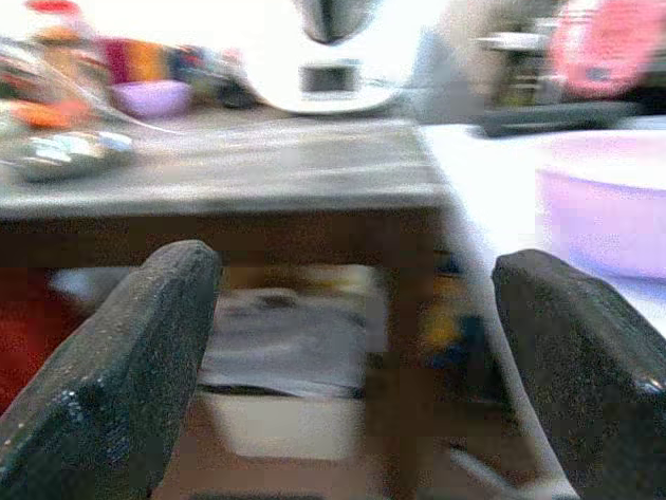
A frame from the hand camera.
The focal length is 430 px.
Prompt: i need the depth for the surface at [635, 362]
Response: 61 millimeters.

Prompt: Any idea how far the surface at [136, 315] is from the surface at [586, 481]?
Response: 77 millimeters.

Prompt: At what distance from the camera does the surface at [586, 481] appear?
Response: 70 millimeters.

Prompt: What's the distance to the surface at [426, 174] from the camera position?
Response: 437 millimeters.

